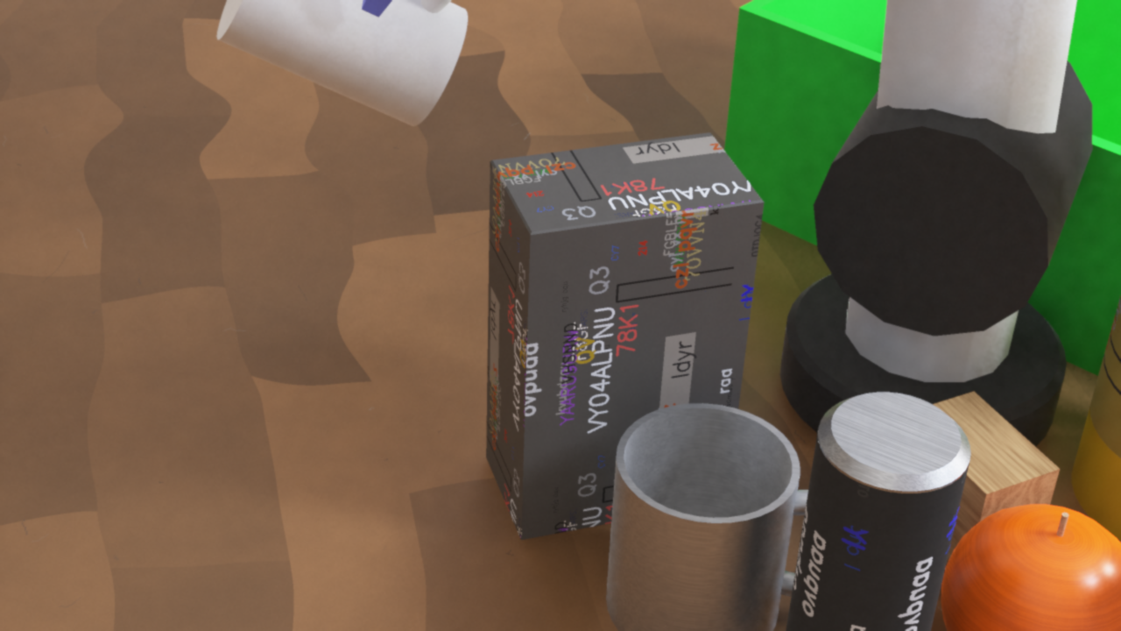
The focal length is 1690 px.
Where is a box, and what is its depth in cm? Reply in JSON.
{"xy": [609, 310], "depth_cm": 67.2}
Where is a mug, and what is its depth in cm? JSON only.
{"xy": [699, 553], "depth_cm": 64.0}
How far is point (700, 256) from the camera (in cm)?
67.0
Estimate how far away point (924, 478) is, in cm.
57.0
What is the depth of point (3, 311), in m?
0.854
